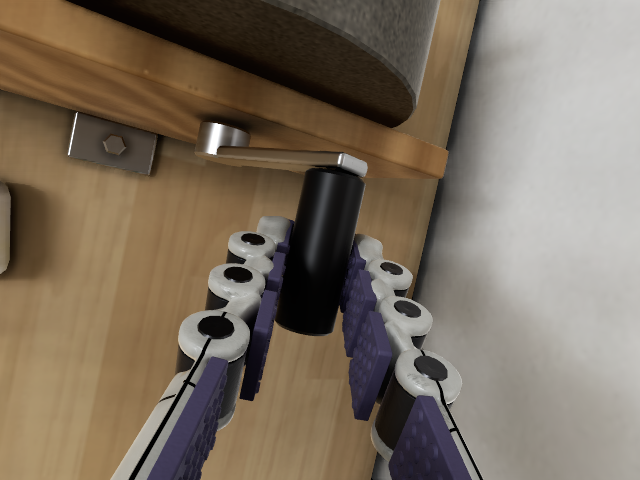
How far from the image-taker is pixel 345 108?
208mm

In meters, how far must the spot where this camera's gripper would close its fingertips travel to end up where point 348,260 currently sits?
0.013

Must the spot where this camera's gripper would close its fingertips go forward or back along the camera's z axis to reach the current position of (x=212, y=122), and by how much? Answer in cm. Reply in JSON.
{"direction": "forward", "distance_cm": 4.0}

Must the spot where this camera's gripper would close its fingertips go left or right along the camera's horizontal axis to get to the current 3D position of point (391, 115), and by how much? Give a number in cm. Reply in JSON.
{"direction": "right", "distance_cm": 3.6}

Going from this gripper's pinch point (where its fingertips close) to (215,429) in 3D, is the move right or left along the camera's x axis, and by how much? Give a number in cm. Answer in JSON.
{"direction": "left", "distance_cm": 2.0}

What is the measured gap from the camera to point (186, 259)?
1.029 feet

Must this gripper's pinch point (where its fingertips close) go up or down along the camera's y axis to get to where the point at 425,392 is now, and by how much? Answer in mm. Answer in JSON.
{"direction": "down", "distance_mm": 20}

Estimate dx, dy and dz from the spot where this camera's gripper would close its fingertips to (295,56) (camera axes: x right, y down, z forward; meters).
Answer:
(-0.007, -0.080, 0.006)

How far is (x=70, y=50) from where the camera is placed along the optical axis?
13.8cm

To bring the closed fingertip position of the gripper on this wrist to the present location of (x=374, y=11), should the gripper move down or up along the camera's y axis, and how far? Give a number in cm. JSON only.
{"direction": "up", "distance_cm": 8.6}

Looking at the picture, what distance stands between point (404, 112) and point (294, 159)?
68 mm

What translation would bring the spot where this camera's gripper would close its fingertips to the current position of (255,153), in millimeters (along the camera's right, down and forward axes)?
(-24, -47, 21)

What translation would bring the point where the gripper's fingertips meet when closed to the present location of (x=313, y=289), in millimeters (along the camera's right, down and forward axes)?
(-1, 4, -8)

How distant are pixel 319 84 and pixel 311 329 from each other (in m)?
0.104

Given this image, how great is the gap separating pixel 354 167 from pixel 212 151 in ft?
0.249

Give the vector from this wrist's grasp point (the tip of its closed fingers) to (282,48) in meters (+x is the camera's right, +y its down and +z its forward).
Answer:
(-0.012, -0.080, 0.001)

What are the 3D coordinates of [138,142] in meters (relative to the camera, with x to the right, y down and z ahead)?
(-0.122, -0.065, 0.283)

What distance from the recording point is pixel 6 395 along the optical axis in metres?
0.270

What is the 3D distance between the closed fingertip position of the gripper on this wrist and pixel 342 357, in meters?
0.266

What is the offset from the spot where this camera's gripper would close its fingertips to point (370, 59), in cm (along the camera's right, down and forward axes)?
(1.9, -7.4, -0.6)
